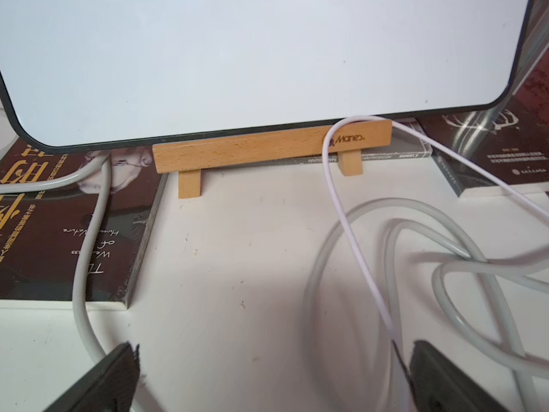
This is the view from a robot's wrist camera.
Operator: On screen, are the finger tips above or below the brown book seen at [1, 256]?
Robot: below
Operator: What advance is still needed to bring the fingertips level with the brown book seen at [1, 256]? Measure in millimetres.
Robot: about 95 mm
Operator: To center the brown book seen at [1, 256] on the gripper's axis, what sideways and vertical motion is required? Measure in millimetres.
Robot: left 186 mm; down 35 mm
